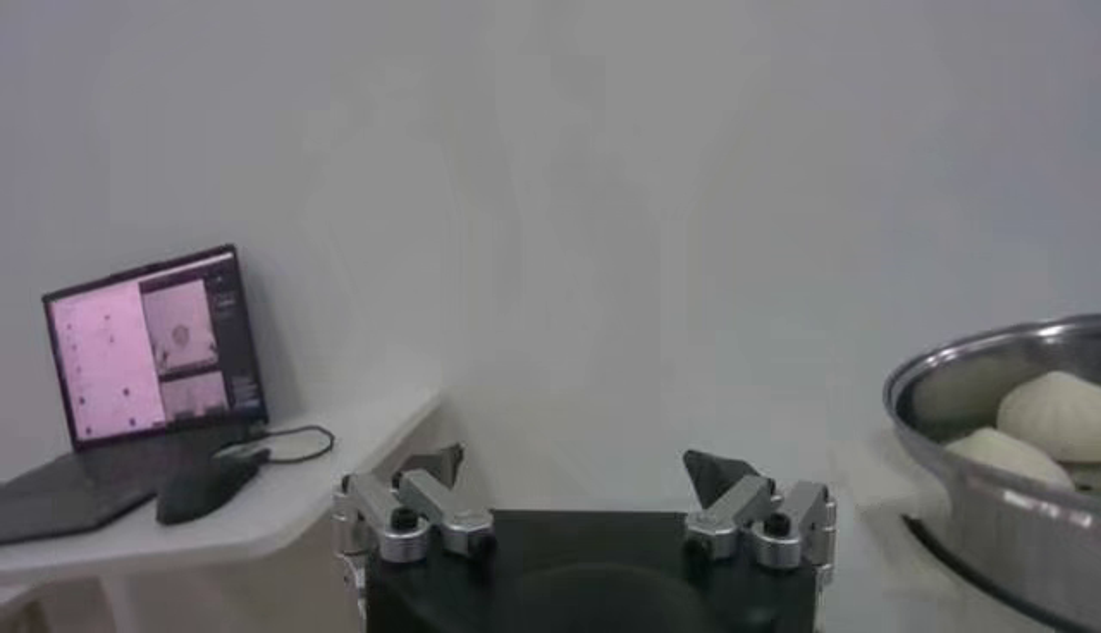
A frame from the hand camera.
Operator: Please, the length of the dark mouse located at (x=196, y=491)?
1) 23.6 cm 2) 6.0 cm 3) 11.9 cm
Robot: 3
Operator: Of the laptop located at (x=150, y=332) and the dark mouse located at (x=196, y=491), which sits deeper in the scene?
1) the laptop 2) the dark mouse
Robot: 1
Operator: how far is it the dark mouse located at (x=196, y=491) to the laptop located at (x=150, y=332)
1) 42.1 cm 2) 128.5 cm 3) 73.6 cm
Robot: 1
